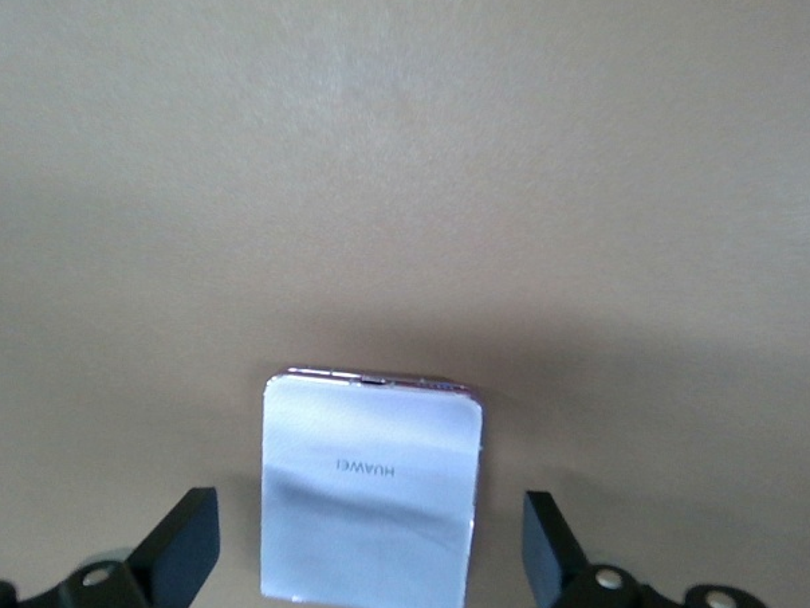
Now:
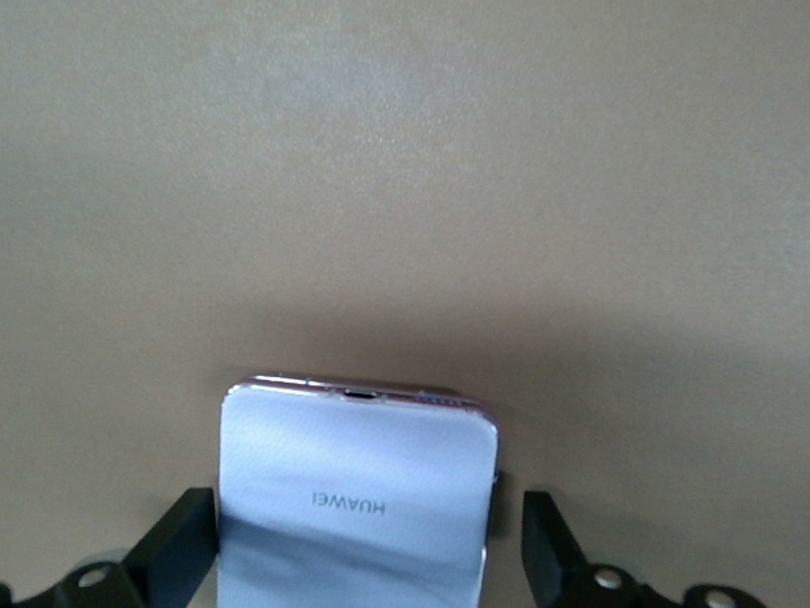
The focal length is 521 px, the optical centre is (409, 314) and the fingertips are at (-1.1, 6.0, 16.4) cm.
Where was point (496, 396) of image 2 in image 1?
[497, 386]
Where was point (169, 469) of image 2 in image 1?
[220, 449]
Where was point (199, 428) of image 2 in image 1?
[244, 414]
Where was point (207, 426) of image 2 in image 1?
[250, 411]
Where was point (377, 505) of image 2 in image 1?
[388, 469]
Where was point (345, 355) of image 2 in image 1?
[361, 351]
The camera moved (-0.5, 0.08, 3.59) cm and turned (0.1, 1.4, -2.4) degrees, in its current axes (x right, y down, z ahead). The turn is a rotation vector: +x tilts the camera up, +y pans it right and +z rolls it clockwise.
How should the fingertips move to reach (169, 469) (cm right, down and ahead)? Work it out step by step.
Same point in image 1: (220, 449)
Lens distortion: small
Corrected for the turn = (220, 449) rotated by (-0.1, -1.4, 2.4) degrees = (200, 443)
Disparity in x = 200 - 169 = 31 px
Pixels from centre = 200 - 409 = -209 px
Depth = (focal length * move right - pixels from centre * move ahead) / disparity = (521 * (-0.5) - (-209) * 3.59) / 31 = (-260.5 - (-750.31)) / 31 = 489.81 / 31 = 15.8 cm
Right of the camera = (x - centre x) * depth / focal length = (169 - 409) * 15.8 / 521 = -7.3 cm
Down from the camera = (y - centre y) * depth / focal length = (469 - 314) * 15.8 / 521 = 4.7 cm
From the fingertips = (right, down, depth) - fingertips = (-7.3, 4.7, 15.8) - (-1.1, 6.0, 16.4) = (-6.2, -1.3, -0.6) cm
Would the fingertips close on that exact spot? no
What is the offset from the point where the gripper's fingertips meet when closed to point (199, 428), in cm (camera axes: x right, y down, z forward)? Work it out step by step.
Same point in image 1: (244, 414)
Lens distortion: small
Corrected for the turn = (244, 414) rotated by (-0.1, -1.4, 2.4) degrees = (226, 408)
Disparity in x = 226 - 199 = 27 px
Pixels from centre = 226 - 409 = -183 px
Depth = (focal length * move right - pixels from centre * move ahead) / disparity = (521 * (-0.5) - (-183) * 3.59) / 27 = (-260.5 - (-656.97)) / 27 = 396.47 / 27 = 14.7 cm
Right of the camera = (x - centre x) * depth / focal length = (199 - 409) * 14.7 / 521 = -5.9 cm
Down from the camera = (y - centre y) * depth / focal length = (428 - 314) * 14.7 / 521 = 3.2 cm
From the fingertips = (right, down, depth) - fingertips = (-5.9, 3.2, 14.7) - (-1.1, 6.0, 16.4) = (-4.8, -2.8, -1.7) cm
Would the fingertips close on that exact spot? no
